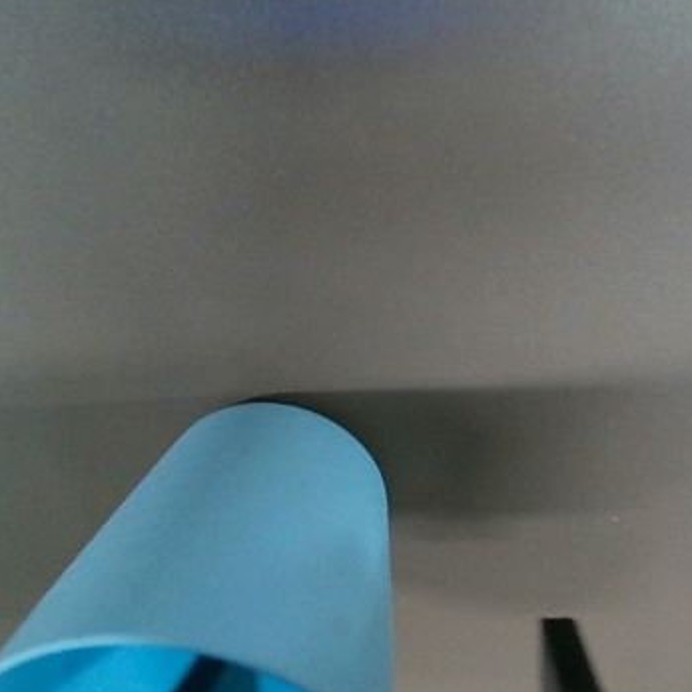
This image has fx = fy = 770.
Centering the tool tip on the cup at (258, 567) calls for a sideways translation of 2.3 cm to the left.
